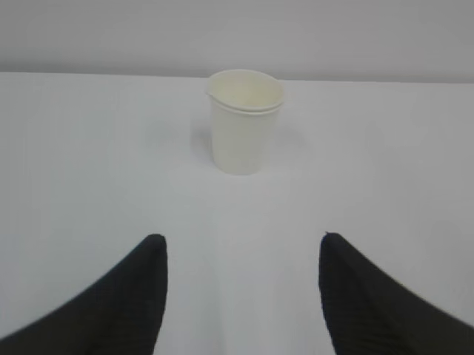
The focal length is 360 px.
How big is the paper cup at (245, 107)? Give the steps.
Real span ≈ 10.3 cm
Opposite edges: (245, 69), (245, 174)
Span in the image = 174 − 69 = 105 px
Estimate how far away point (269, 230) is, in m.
0.313
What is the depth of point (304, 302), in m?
0.263
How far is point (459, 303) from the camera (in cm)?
27.6
